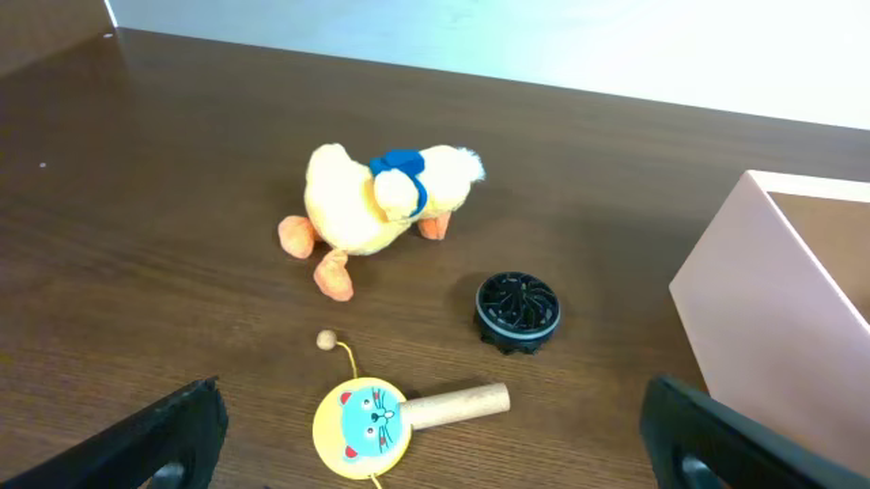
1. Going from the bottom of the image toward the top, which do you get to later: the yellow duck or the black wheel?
The yellow duck
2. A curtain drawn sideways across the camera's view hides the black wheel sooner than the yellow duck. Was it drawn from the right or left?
Right
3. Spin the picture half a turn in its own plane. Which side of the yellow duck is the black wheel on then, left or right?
Left
